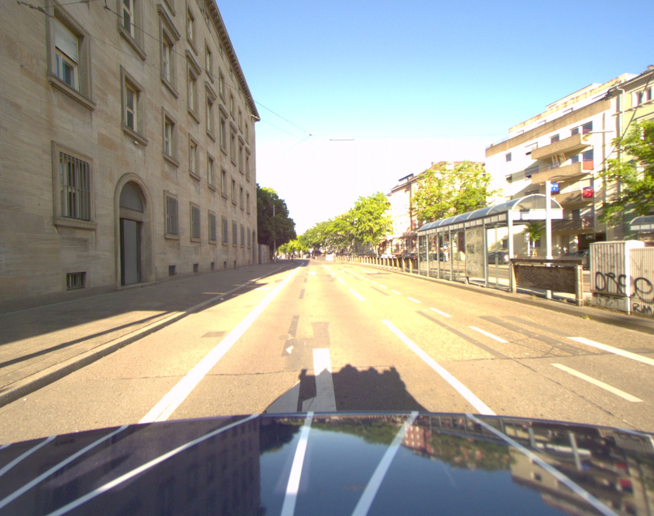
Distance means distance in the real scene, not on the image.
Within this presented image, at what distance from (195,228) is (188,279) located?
3305 mm

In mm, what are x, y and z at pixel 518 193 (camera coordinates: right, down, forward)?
(23518, -7968, 39659)

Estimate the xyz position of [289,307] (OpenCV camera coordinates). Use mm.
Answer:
(-1221, 1555, 9657)

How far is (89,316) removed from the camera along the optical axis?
7.60 metres

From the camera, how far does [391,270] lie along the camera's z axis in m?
24.0

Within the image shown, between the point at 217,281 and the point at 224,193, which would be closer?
the point at 217,281

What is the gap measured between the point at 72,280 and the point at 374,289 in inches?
430

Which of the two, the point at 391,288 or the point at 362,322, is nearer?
the point at 362,322

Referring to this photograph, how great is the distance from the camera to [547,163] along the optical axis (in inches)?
1420

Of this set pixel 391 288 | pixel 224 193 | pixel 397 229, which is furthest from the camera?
pixel 397 229

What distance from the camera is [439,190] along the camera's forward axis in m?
47.2

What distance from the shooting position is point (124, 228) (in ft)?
40.0

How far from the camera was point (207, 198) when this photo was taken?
21361mm

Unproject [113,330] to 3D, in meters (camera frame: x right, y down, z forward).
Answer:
(-4.66, 1.59, 6.46)

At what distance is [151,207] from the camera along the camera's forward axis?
13731 mm

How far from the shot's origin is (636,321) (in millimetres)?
6220

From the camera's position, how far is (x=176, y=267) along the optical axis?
16.3m

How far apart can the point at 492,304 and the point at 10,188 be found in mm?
13173

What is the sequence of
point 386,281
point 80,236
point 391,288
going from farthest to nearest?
1. point 386,281
2. point 391,288
3. point 80,236

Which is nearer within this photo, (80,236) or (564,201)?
(80,236)

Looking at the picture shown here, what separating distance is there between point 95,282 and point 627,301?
1427 centimetres

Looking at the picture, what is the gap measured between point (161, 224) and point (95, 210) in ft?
15.0

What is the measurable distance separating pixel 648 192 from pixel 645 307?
2452 cm
